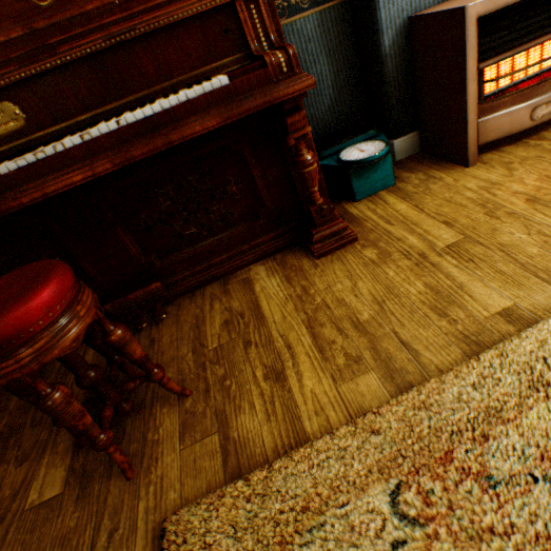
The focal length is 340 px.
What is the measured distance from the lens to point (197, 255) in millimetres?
2036

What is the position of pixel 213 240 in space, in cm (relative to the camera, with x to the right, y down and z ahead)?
(-36, -21, 201)

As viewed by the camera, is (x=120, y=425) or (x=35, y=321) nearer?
(x=35, y=321)

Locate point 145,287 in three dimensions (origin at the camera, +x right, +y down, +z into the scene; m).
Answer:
(-0.75, 0.06, 2.01)

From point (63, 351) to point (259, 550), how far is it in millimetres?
788

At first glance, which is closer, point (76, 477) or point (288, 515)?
point (288, 515)

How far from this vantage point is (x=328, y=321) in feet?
5.04

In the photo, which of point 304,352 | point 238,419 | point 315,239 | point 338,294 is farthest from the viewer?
point 315,239

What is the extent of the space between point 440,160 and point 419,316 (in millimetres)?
1487

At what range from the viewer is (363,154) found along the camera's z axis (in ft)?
6.95

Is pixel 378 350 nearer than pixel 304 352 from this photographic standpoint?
Yes

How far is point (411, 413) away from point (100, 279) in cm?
172

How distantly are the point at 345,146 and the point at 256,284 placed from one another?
1.20 m

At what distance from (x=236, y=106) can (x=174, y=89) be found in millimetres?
355

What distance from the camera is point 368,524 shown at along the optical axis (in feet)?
2.95

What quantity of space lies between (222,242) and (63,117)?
96 centimetres

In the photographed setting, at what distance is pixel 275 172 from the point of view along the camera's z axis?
1885mm

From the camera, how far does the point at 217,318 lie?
1.83 m

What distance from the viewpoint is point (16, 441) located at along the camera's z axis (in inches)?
65.0

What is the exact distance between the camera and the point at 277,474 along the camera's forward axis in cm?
109

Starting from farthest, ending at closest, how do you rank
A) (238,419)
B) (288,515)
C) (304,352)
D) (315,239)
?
1. (315,239)
2. (304,352)
3. (238,419)
4. (288,515)

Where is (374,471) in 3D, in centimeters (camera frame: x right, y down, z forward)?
(29, 56, 98)

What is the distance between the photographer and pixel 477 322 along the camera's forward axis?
4.15ft
